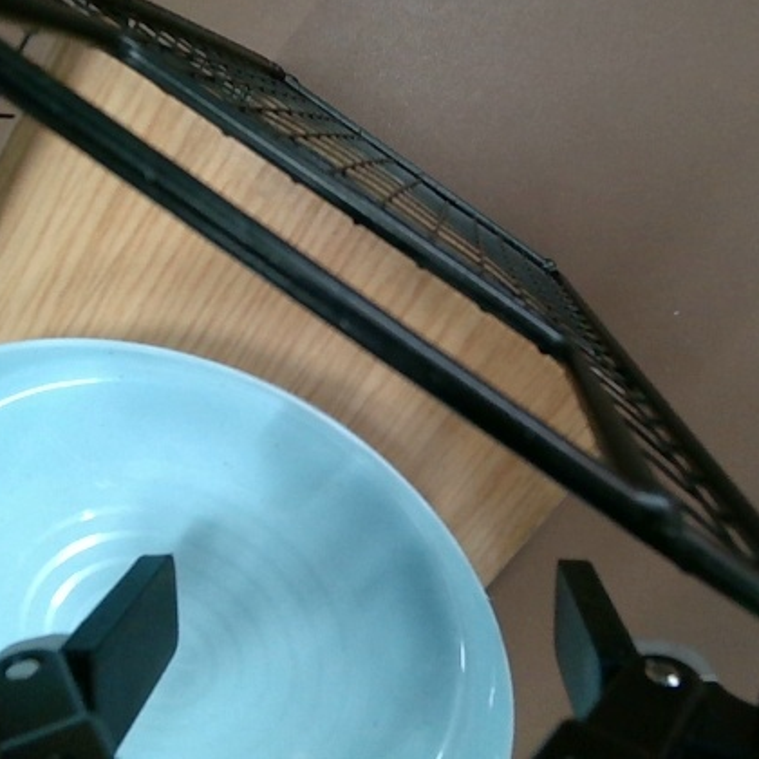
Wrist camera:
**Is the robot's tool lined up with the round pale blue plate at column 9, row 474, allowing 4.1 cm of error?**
No

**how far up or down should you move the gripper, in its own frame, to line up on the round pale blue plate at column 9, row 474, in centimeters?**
2.4 cm up

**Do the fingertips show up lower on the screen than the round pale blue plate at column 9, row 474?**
Yes

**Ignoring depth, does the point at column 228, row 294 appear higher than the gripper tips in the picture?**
Yes

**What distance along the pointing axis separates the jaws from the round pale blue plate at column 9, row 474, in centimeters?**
0.7 cm

